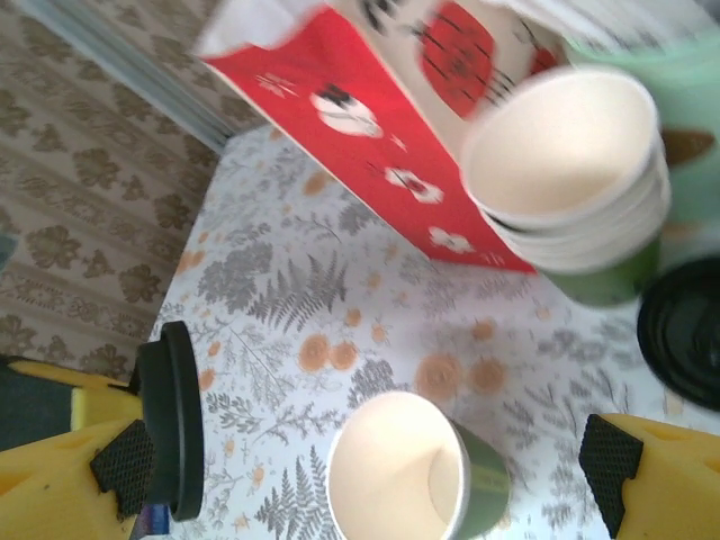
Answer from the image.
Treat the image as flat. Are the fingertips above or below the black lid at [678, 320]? Below.
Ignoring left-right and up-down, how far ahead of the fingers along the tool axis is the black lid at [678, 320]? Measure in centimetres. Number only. 15.2
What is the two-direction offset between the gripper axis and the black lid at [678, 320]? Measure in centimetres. right: 18.9, then down: 6.6
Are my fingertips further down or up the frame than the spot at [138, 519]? Up.
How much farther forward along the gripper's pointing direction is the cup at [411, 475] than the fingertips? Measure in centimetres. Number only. 15.1
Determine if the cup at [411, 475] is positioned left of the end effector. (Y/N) N.
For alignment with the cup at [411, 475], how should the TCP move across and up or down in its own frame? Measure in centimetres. right: 3.4, then down: 19.4
